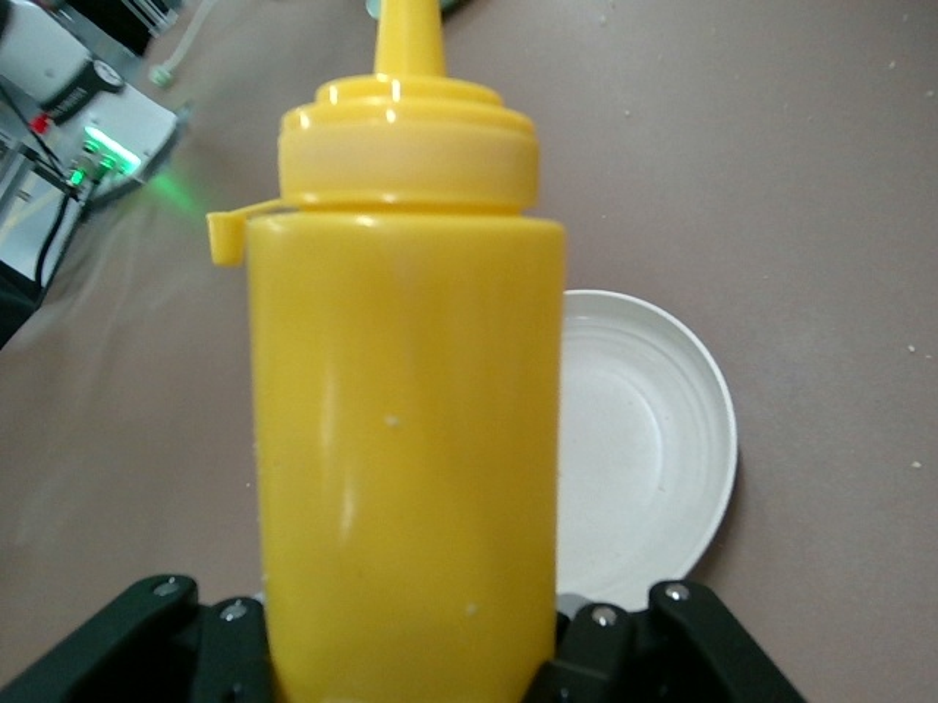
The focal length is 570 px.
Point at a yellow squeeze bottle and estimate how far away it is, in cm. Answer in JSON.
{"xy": [408, 289], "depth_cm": 7.1}
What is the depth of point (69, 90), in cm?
84.2
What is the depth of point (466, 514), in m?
0.078
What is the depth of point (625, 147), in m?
0.429
